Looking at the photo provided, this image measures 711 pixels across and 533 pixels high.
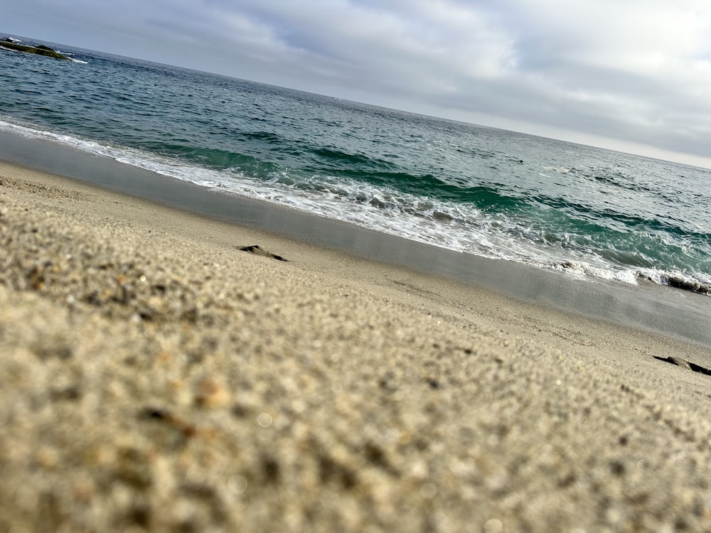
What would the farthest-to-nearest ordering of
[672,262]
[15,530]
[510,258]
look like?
[672,262] > [510,258] > [15,530]

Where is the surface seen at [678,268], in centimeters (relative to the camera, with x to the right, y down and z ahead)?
(753, 6, 990)

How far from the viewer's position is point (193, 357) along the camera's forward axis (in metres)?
1.69

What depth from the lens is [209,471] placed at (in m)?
1.13

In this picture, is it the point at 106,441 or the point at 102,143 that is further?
the point at 102,143

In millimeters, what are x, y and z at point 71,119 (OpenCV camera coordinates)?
(-9450, -4884, 14133)

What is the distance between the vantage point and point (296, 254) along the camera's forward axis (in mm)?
5531

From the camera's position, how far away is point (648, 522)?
1.45m

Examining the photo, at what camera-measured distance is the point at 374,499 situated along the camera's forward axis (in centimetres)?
119

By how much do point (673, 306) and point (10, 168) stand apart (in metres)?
11.7

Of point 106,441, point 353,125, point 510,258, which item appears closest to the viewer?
point 106,441

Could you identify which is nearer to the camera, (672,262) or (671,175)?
(672,262)

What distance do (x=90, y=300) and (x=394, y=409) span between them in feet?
4.93

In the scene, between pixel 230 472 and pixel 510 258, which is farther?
pixel 510 258

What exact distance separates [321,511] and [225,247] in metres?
3.97

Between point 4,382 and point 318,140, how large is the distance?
19.1 meters

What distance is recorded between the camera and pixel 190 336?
1.86 meters

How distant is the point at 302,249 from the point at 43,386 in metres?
4.68

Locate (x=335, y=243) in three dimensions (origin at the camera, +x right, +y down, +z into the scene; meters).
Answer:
(-0.30, -0.36, 6.61)

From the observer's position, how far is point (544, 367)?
2.64 meters

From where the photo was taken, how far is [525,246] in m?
9.11

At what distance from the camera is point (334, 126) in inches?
1161

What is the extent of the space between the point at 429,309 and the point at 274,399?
8.54 ft
